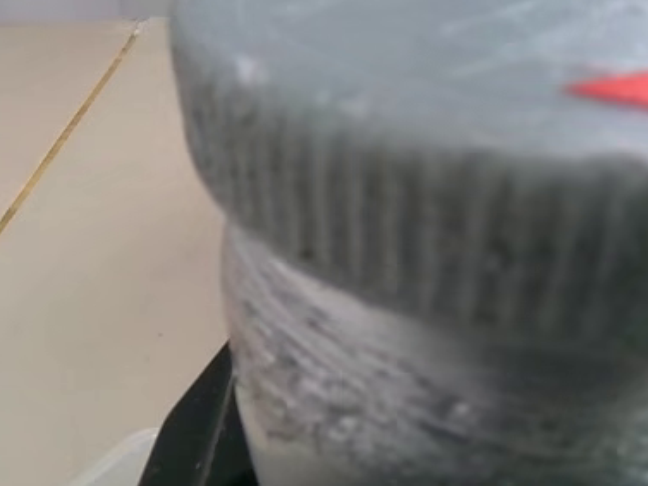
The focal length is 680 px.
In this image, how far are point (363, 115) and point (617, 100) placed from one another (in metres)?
0.018

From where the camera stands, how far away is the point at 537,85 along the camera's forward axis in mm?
48

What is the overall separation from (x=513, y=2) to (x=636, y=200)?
0.024m

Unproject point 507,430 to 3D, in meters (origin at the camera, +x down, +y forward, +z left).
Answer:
(0.015, 0.053, -0.015)

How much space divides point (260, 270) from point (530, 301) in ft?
0.080

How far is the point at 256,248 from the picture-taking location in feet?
0.198

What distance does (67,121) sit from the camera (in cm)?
50.4

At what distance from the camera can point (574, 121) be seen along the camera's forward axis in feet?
0.147

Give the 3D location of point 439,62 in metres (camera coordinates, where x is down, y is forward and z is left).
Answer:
(-0.014, 0.051, -0.009)

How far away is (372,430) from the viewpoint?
0.190 feet

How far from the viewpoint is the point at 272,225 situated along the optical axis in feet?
0.180

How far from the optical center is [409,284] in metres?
0.050

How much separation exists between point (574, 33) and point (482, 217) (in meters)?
0.020

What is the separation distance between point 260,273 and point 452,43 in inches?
1.02

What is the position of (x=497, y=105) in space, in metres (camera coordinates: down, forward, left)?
(-0.010, 0.047, -0.012)

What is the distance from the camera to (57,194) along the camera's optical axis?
42.9 centimetres

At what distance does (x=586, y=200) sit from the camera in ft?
0.140
